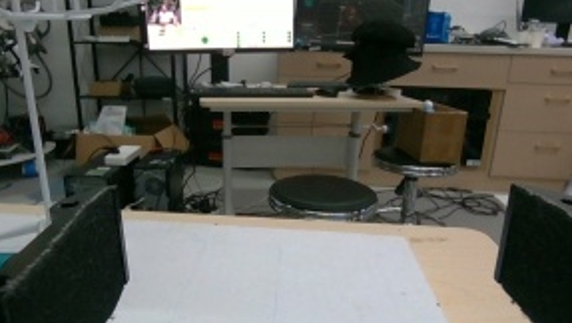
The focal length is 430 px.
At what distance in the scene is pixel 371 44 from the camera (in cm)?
158.6

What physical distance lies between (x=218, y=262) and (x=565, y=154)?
2789 mm

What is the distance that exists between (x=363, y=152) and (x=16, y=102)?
2.484 m

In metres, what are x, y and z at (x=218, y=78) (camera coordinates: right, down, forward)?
(-0.297, -0.357, 1.895)

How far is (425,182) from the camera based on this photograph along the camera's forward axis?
2.779 meters

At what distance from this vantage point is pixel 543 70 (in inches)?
98.75

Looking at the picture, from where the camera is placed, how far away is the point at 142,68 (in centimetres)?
328.8

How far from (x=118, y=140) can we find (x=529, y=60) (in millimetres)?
2381

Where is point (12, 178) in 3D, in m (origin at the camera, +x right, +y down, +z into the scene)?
(-1.690, 0.104, 2.583)

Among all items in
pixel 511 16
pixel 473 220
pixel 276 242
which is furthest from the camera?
pixel 511 16

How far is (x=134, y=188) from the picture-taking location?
177.5cm

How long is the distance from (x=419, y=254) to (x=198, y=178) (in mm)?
2472

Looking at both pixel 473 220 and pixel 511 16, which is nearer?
pixel 473 220

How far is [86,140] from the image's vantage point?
2.528 metres

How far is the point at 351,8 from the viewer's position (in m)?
1.847

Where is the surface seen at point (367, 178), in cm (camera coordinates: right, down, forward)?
(50.9, 11.0, 275.7)

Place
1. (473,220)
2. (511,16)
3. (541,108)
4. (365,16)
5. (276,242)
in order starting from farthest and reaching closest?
(511,16) > (541,108) > (473,220) > (365,16) > (276,242)

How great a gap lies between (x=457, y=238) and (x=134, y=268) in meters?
0.343

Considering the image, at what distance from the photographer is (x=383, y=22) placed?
1.554 meters

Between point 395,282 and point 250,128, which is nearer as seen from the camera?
point 395,282

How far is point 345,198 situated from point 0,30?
2629 mm

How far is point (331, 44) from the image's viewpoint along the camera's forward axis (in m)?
1.889

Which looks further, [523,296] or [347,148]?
[347,148]
